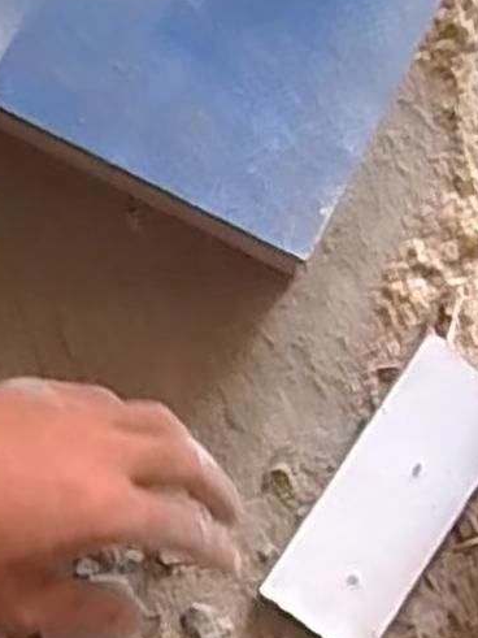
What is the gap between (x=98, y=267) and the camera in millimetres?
500

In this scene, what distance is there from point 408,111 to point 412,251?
76 mm

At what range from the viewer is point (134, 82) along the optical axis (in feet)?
1.409

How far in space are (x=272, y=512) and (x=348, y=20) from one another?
0.767 feet

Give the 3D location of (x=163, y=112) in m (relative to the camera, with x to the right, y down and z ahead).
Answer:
(-0.033, -0.090, 0.428)

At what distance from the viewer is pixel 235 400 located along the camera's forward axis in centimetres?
49.2

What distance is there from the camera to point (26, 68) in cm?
43.3

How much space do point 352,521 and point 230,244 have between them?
0.144 meters

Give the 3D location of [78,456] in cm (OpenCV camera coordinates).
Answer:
(-5.9, 5.0, 37.6)

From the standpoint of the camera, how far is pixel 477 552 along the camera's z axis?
0.481m

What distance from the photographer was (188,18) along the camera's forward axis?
432 mm

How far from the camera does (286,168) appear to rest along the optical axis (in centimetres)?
42.6

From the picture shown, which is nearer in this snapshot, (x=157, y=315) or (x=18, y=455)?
(x=18, y=455)

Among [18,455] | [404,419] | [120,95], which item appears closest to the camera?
[18,455]

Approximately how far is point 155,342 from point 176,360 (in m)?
0.014

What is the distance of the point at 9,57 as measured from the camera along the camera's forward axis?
0.434m

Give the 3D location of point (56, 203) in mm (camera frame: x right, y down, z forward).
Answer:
(-93, -59, 506)

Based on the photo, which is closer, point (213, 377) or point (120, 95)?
point (120, 95)

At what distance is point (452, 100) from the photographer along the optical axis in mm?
506

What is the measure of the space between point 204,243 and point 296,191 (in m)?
0.087

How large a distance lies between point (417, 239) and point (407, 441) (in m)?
0.101

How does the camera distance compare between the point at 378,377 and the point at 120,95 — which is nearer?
the point at 120,95

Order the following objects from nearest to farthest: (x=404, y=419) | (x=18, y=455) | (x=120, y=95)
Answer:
(x=18, y=455)
(x=120, y=95)
(x=404, y=419)
